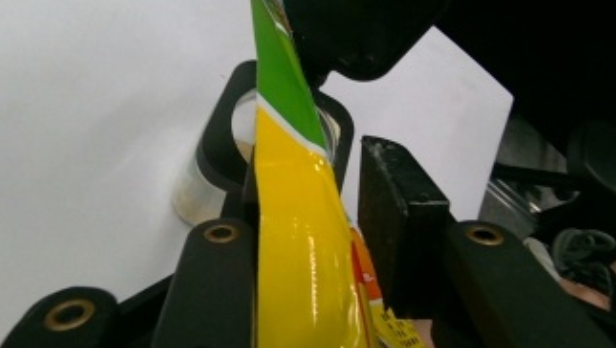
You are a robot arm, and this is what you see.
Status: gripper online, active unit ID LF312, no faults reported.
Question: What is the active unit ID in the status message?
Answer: LF312

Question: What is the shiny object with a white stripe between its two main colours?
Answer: A plastic packet

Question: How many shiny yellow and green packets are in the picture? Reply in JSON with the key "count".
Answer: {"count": 1}

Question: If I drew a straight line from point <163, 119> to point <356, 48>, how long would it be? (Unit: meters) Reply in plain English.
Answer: Straight line: 0.135 m.

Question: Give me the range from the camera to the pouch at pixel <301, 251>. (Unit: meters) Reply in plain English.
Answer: The depth is 0.078 m.

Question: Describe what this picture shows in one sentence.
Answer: A black gripper is around a shiny yellow and green packet, with a white surface and a clear cylindrical container behind it.

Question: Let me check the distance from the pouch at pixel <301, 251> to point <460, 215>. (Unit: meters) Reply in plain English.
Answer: They're about 0.312 m apart.

